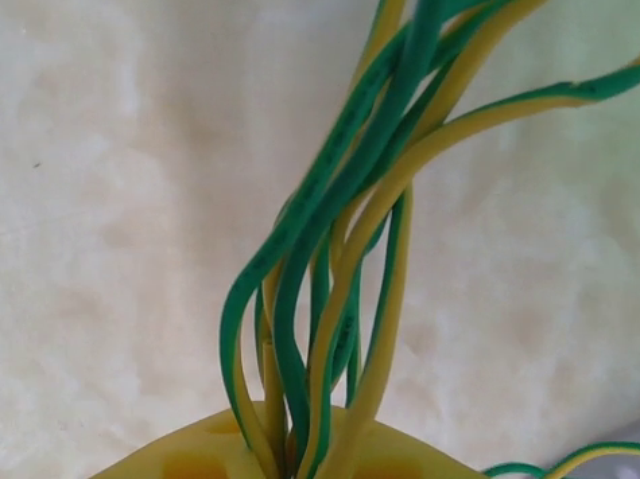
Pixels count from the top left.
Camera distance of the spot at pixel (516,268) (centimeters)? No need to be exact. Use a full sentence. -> The spot at pixel (516,268) appears at a camera distance of 21 centimetres.
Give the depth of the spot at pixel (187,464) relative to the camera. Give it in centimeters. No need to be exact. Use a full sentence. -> The spot at pixel (187,464) lies at roughly 7 centimetres from the camera.
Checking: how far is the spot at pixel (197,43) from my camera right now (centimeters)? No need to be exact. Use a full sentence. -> Relative to the camera, the spot at pixel (197,43) sits at a depth of 14 centimetres.
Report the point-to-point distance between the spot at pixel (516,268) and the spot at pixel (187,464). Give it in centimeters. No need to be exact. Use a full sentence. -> The spot at pixel (516,268) and the spot at pixel (187,464) sit about 17 centimetres from each other.
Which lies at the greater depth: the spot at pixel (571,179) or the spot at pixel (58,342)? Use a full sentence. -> From the camera's viewpoint, the farther of the spot at pixel (571,179) and the spot at pixel (58,342) is the spot at pixel (571,179).
